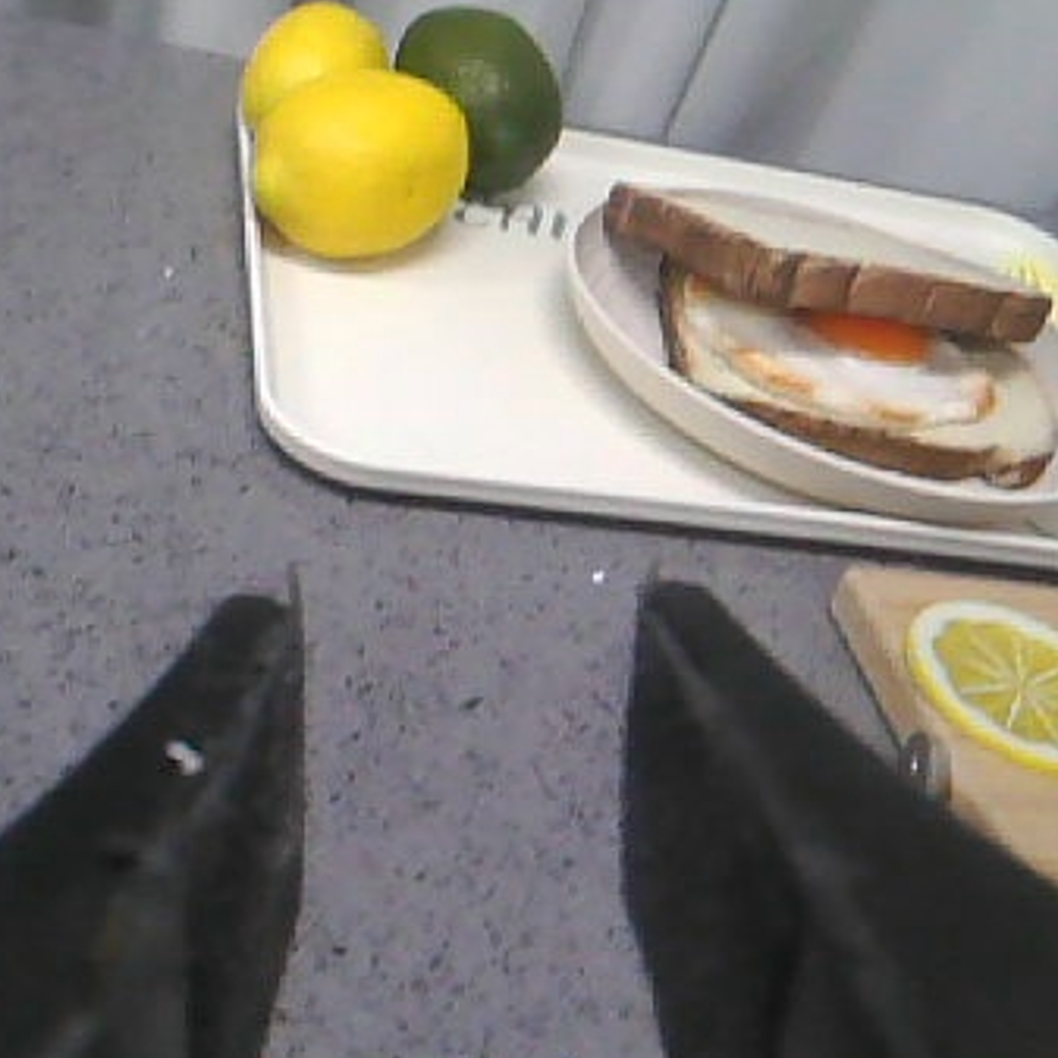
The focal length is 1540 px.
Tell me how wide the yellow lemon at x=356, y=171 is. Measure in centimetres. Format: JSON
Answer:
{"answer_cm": 7.3}
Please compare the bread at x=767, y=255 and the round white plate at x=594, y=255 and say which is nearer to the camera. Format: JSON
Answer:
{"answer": "bread"}
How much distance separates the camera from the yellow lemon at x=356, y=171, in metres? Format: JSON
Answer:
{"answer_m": 0.506}
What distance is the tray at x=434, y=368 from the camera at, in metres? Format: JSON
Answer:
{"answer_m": 0.492}
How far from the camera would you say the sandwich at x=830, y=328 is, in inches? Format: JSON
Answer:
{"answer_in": 20.4}
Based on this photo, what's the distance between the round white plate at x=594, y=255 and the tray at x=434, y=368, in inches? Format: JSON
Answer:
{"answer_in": 3.7}
